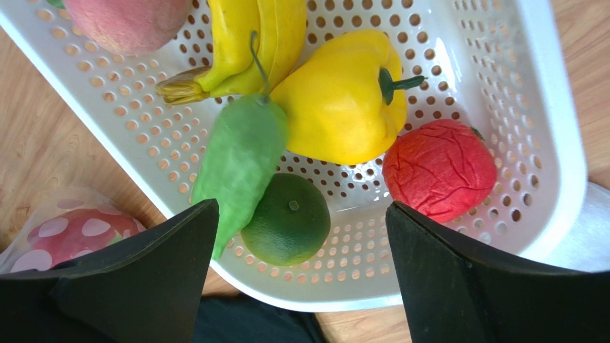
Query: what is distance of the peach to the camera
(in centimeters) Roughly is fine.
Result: 17 centimeters
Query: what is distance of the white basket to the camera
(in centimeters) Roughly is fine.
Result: 13 centimeters
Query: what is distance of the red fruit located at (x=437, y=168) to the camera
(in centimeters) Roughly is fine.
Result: 18 centimeters
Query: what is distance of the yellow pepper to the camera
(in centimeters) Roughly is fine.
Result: 16 centimeters
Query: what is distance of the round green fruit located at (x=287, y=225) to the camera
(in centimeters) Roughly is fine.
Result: 20 centimeters
